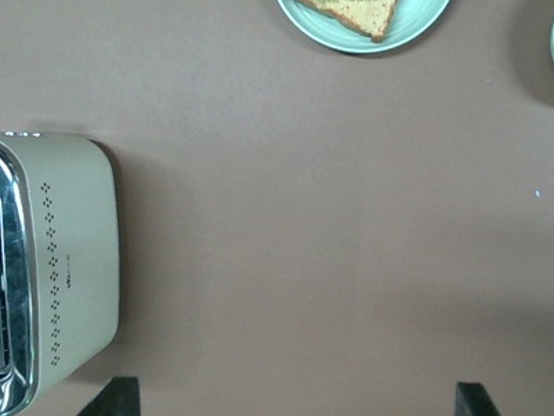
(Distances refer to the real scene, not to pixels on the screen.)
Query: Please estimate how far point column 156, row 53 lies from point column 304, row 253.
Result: 27.6 centimetres
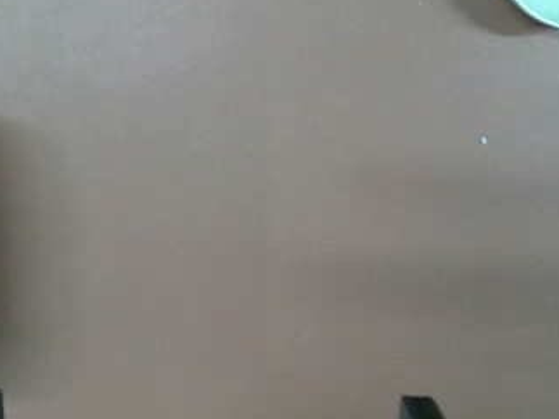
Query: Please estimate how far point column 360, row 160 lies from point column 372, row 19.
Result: 12.3 centimetres
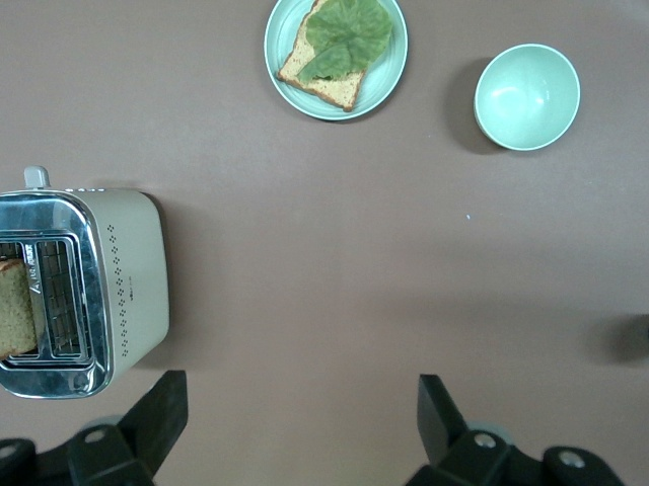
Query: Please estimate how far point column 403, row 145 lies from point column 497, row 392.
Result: 42.0 centimetres
